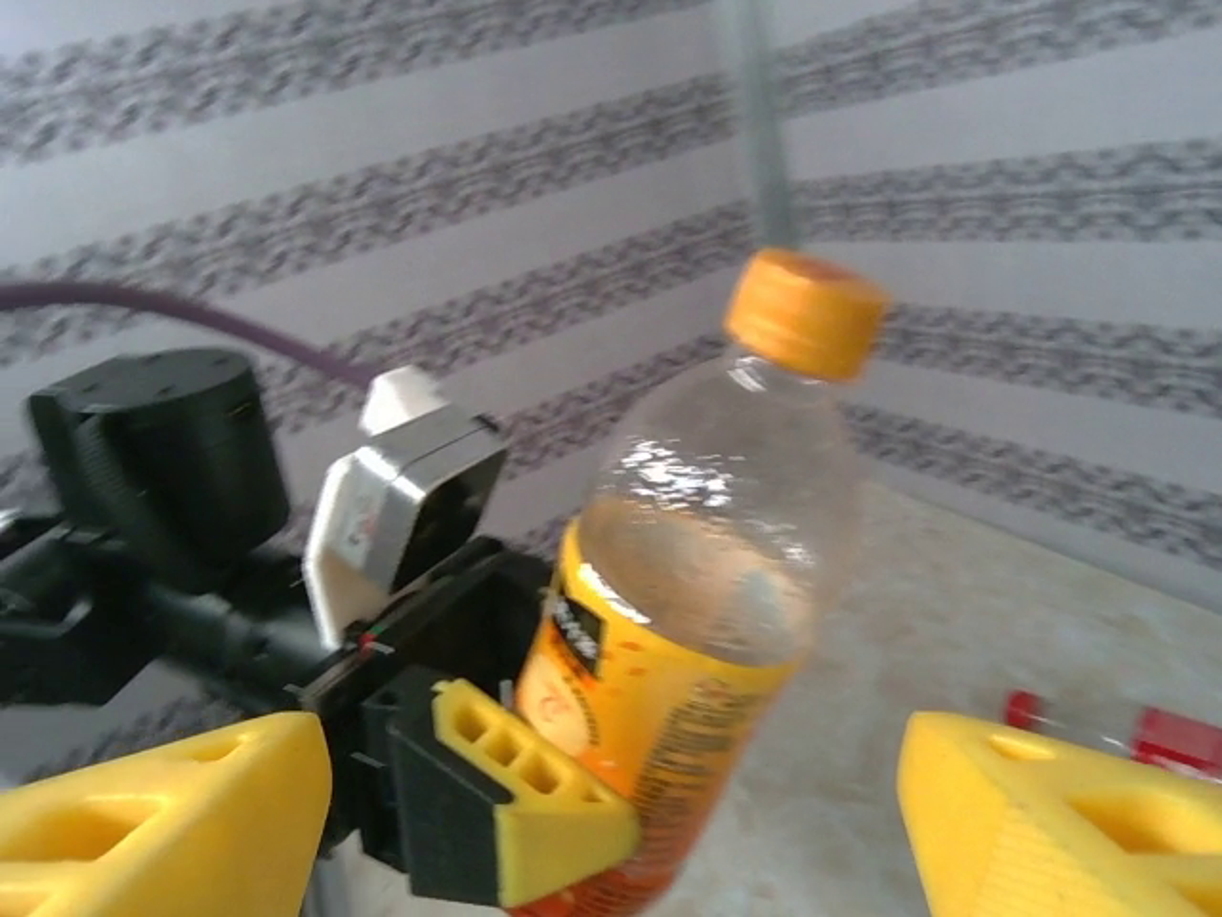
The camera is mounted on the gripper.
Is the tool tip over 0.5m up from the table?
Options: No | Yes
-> No
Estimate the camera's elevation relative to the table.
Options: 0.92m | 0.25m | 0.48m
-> 0.48m
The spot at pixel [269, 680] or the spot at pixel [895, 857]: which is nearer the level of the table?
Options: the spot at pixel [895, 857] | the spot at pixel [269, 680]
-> the spot at pixel [895, 857]
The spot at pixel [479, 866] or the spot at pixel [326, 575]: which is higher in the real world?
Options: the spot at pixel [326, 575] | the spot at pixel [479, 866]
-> the spot at pixel [326, 575]
